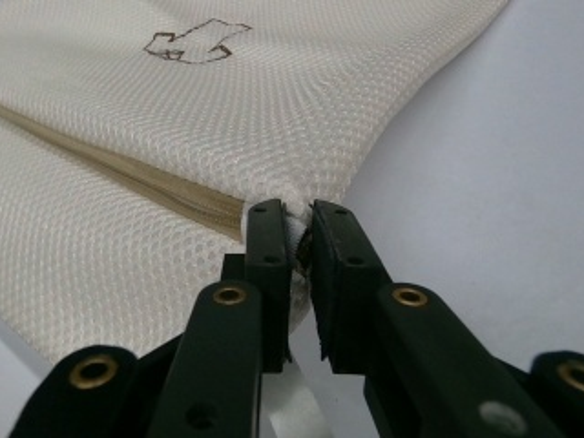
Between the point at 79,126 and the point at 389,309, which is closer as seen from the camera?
the point at 389,309

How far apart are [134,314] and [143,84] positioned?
0.444ft

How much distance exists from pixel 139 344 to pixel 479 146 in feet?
0.555

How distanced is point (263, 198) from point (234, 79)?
0.108m

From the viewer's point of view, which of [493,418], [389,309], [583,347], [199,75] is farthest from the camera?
[199,75]

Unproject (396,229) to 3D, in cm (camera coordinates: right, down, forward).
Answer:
(4.4, 0.4, 17.0)

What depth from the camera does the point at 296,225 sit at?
0.353 feet

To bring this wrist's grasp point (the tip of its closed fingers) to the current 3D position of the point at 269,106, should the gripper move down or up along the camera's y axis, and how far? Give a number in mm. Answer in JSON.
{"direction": "up", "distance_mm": 57}

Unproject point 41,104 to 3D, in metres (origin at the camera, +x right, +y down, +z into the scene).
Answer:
(-0.126, -0.057, 0.189)

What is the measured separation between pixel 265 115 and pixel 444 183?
0.085 metres

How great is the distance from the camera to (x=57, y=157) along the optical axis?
7.03 inches

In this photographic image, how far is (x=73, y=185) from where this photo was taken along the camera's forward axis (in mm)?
165

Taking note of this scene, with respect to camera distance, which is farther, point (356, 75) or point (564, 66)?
point (564, 66)

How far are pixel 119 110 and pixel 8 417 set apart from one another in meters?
0.132

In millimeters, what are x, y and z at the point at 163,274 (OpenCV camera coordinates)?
(-39, 17, 117)

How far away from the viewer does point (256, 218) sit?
0.316ft

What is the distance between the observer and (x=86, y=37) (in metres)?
0.251

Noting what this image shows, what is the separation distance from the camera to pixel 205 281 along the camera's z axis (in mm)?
109

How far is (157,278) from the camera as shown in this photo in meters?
0.117

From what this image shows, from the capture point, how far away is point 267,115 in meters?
0.171

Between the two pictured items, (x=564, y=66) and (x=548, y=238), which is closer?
(x=548, y=238)

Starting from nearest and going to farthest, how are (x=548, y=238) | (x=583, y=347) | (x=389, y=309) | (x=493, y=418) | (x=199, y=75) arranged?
(x=493, y=418) → (x=389, y=309) → (x=583, y=347) → (x=548, y=238) → (x=199, y=75)

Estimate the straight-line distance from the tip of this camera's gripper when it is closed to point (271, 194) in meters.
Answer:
0.017

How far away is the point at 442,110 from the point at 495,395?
182mm

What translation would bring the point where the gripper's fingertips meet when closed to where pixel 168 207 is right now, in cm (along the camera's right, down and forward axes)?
(-4.7, -1.1, 3.6)

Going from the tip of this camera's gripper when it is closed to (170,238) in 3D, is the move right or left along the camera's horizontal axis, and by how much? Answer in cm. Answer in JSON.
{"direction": "left", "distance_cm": 3.9}

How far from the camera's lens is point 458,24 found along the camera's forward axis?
231 mm
